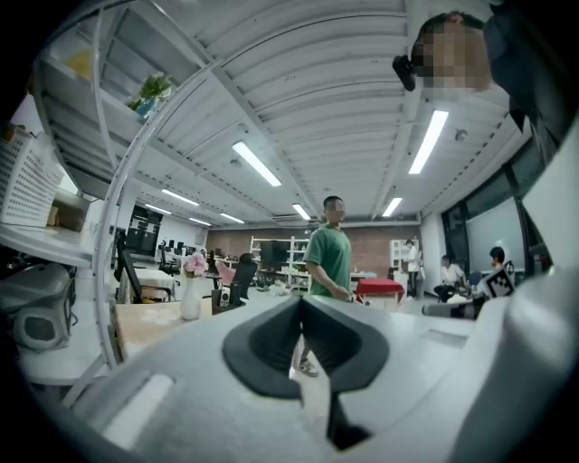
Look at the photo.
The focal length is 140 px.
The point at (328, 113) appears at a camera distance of 143.9 cm.
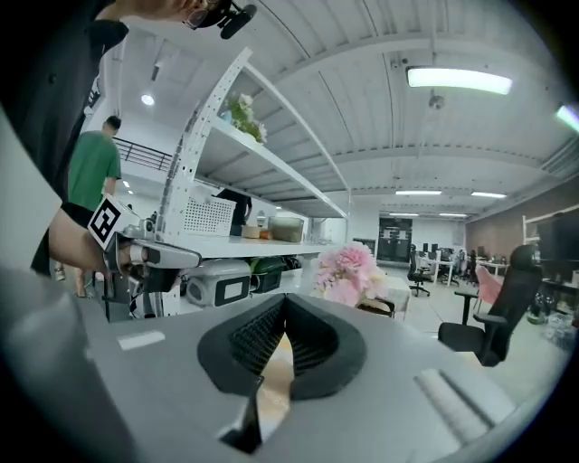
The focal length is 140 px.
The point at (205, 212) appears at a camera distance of 68.7 cm.
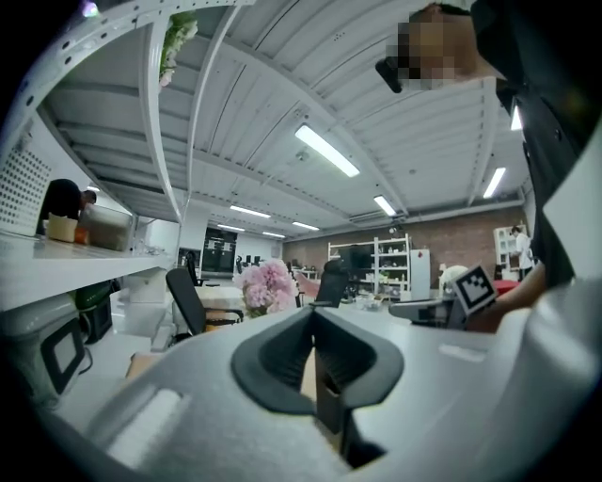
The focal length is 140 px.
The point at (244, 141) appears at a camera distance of 191.4 cm.
